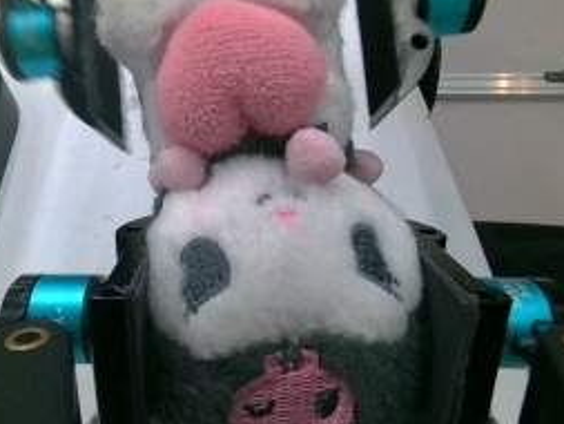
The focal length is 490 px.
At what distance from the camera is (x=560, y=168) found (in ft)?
3.831

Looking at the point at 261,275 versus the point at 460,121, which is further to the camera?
the point at 460,121

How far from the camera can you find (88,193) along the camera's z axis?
312mm

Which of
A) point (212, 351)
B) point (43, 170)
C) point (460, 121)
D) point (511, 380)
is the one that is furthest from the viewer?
point (460, 121)

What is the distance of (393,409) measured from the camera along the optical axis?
0.068 metres

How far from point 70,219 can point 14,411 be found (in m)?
0.271

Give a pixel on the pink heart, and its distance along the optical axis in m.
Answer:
[241, 68], 0.068 m

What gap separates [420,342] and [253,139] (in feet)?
0.126

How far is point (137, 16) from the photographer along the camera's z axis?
72mm

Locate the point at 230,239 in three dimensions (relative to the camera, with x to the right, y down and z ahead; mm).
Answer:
(-7, 4, 65)

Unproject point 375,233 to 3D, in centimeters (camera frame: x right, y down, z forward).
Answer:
(1.3, 0.3, 7.1)

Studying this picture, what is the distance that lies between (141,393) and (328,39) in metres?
0.061

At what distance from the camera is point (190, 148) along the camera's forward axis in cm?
7.3

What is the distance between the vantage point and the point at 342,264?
0.066 meters

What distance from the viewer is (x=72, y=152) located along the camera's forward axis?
0.332m

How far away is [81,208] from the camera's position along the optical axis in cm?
30.4

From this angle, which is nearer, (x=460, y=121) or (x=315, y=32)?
(x=315, y=32)
